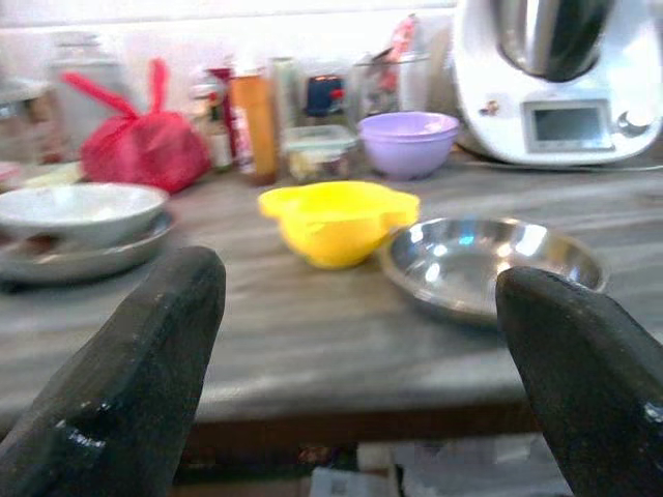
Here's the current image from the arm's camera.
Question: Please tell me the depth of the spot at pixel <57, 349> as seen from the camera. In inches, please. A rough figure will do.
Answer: Its depth is about 11 in.

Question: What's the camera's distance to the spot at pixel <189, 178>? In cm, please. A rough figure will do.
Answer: About 61 cm.

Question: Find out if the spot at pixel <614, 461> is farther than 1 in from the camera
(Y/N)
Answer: Y

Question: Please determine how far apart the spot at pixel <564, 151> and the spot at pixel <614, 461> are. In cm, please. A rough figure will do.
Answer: I get 63 cm.

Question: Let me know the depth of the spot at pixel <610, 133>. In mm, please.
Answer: It's 594 mm away.

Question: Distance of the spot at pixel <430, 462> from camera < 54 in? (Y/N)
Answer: Y

